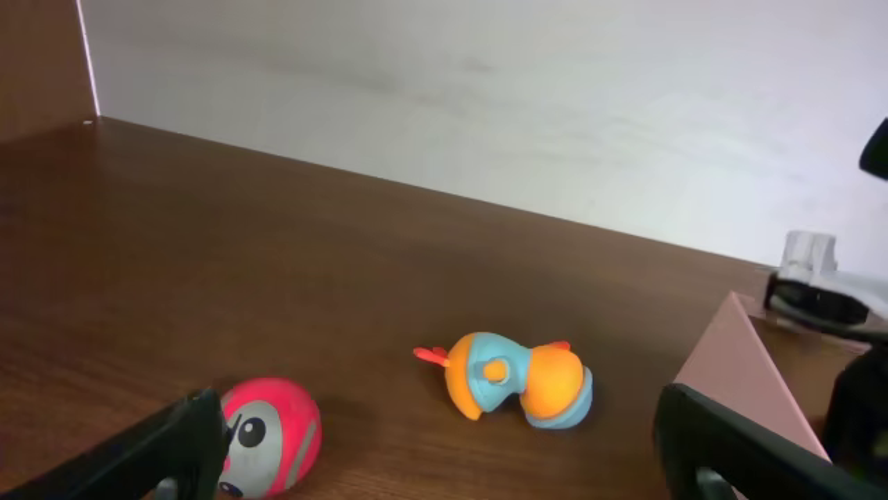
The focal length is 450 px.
the orange-and-blue duck toy at (x=494, y=368) side relative to gripper (left/right):
right
fingertip plane to the orange-and-blue duck toy at (x=494, y=368) (cm):
15.0
end effector advance needed to reach the red ball at (x=269, y=409) (cm):
9.0
